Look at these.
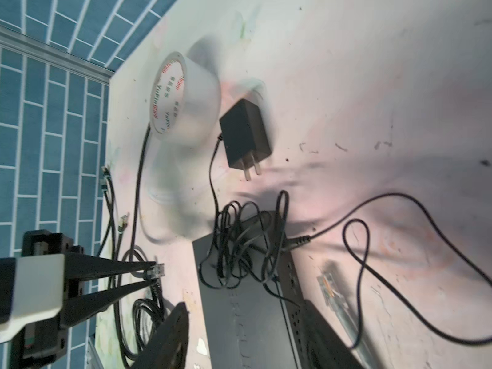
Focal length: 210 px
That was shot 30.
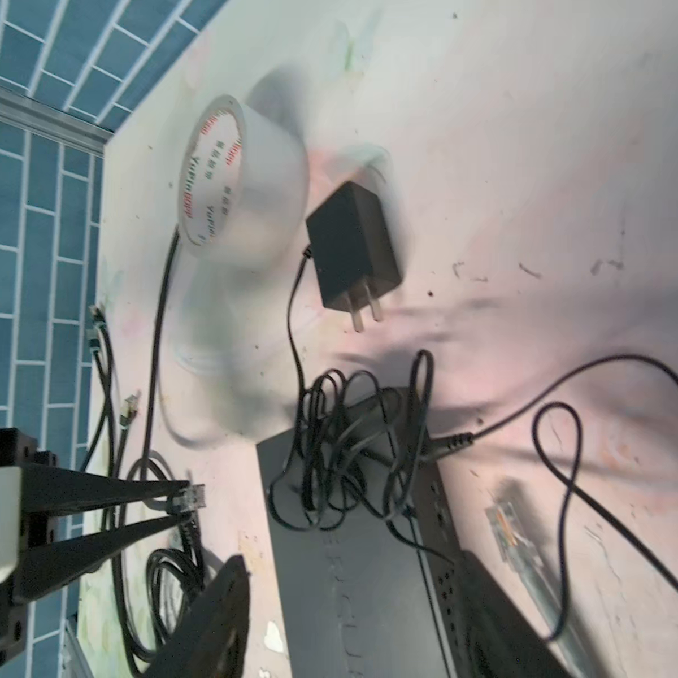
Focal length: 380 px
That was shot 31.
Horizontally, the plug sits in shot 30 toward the left.
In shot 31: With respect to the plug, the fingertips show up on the right side of the frame.
